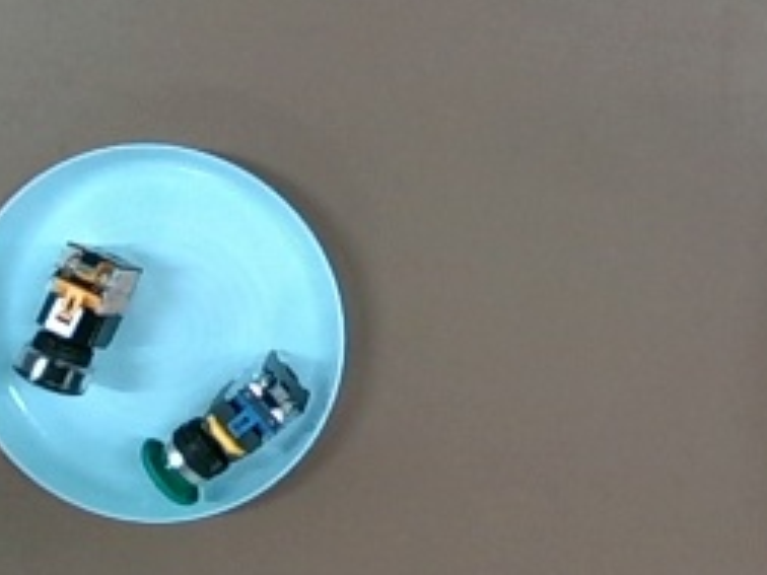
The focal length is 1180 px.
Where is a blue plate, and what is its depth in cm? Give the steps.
Pixel: (238, 284)
Opposite edges: (15, 198), (287, 469)
Span in pixels = sqrt((287 - 15)**2 + (469 - 198)**2) = 384 px
Physical span ~ 18.4 cm
Depth = focal length * physical span / span in pixels = 1180 * 18.4 / 384 = 56.5 cm
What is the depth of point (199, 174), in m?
0.572
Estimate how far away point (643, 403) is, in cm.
58.8
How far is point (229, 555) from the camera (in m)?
0.596
